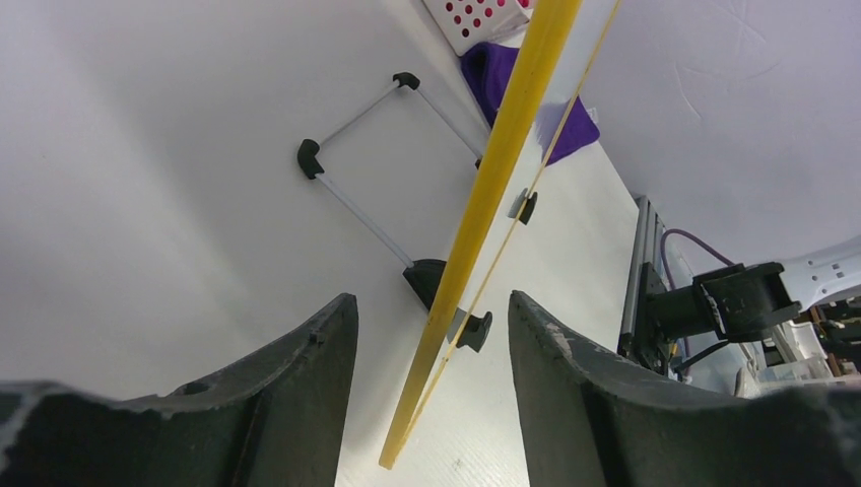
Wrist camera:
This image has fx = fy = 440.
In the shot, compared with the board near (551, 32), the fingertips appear lower.
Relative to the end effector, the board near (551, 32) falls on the right.
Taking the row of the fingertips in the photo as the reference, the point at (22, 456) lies below it.
